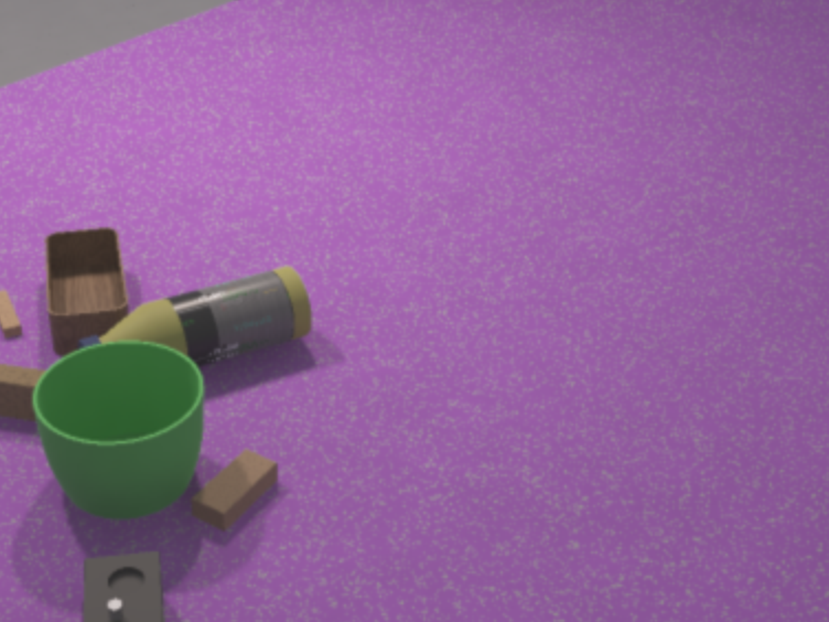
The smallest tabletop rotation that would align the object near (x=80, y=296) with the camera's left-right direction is 74 deg.
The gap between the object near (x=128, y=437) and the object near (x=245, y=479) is 1.2 cm.
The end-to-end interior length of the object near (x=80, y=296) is 12.6 cm.
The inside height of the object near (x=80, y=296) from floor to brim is 3.7 cm.
